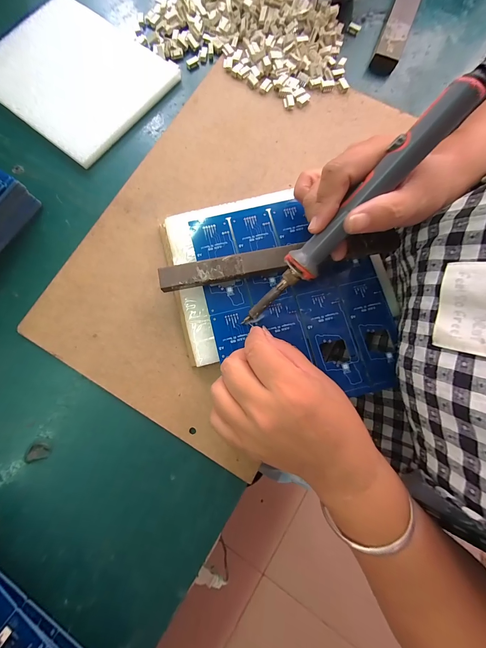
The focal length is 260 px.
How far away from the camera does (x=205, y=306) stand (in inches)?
9.58

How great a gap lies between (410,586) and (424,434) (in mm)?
94

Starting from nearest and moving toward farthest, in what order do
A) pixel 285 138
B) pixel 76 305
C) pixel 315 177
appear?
pixel 315 177 < pixel 76 305 < pixel 285 138

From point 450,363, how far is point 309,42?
1.264ft

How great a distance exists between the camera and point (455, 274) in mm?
184

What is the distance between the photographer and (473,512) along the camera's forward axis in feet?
0.584

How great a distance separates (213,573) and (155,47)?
0.635 m

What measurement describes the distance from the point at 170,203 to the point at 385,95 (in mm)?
298

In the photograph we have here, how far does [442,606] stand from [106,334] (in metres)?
0.307

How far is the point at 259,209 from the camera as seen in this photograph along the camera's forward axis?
0.836ft

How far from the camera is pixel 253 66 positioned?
11.22 inches

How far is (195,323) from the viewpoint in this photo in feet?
0.807

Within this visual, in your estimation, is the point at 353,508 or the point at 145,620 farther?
the point at 145,620

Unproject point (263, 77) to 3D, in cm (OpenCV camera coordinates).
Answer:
(2.4, -30.7, 29.1)

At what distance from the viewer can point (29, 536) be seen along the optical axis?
0.753 ft

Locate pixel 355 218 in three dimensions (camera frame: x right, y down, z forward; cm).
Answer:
(7.0, -7.0, 16.7)

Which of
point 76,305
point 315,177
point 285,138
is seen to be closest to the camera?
point 315,177

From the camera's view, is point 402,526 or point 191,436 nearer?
point 402,526

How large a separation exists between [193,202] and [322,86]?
0.715 ft

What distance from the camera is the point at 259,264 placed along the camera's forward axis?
0.232 m

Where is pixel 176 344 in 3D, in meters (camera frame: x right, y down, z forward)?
(-0.068, 0.016, 0.255)

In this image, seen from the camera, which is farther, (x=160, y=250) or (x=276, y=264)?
(x=160, y=250)

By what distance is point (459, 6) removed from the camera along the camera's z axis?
13.02 inches
